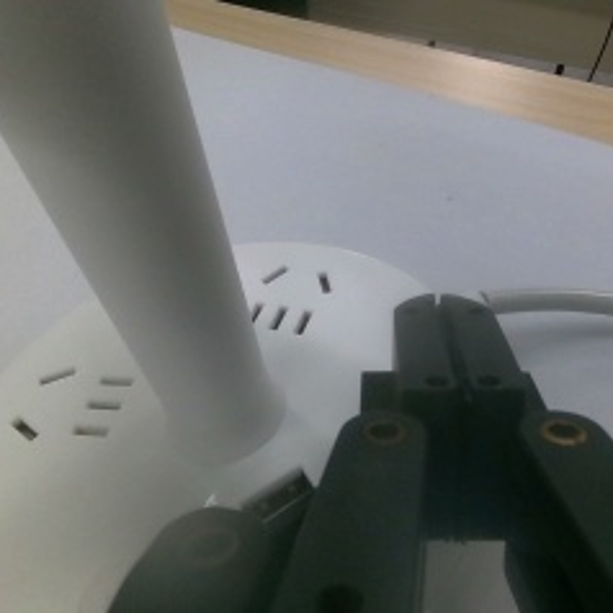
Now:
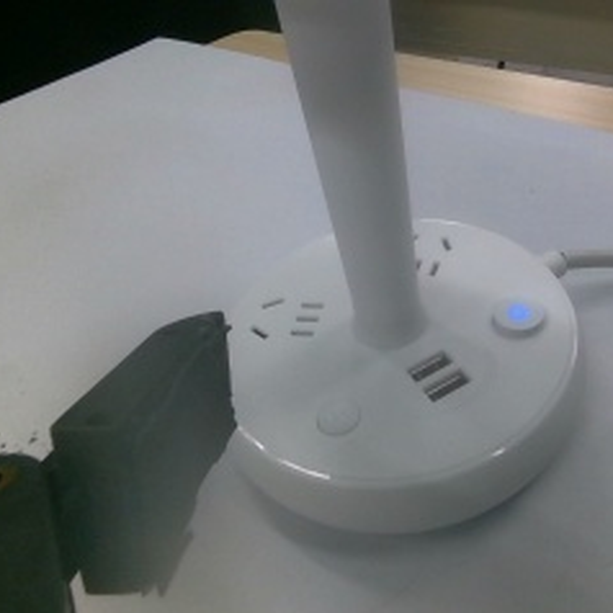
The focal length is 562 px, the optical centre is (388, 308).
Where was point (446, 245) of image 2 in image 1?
[324, 286]
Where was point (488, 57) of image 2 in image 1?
[419, 36]
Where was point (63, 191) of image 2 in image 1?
out of view
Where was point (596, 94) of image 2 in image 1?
[527, 79]
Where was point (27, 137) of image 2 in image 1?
out of view
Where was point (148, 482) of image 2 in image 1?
on the gripper
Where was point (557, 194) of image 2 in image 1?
[480, 203]
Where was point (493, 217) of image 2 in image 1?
[400, 232]
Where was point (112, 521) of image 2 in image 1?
out of view
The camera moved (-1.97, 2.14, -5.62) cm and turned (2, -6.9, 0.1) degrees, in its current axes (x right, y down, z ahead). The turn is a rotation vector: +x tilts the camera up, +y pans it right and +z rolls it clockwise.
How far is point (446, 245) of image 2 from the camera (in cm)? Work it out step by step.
In image 1: (324, 286)
Lens distortion: small
With the camera's turn undone = (324, 286) rotated by (-2, 6.9, -0.1) degrees = (392, 306)
Shift in y = 306 − 245 = 61 px
Pixels from centre = 306 − 308 = -2 px
Depth = (focal length × move down − pixels from centre × move ahead) / shift = (562 × 2.14 − (-2) × (-5.62)) / 61 = (1202.68 − 11.24) / 61 = 1191.44 / 61 = 19.5 cm
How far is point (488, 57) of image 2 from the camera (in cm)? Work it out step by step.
In image 1: (419, 36)
Lens distortion: small
With the camera's turn undone = (419, 36) rotated by (-2, 6.9, -0.1) degrees = (486, 56)
Shift in x = 486 − 488 = -2 px, too small to triangulate
Estimated depth ≈ 148.7 cm
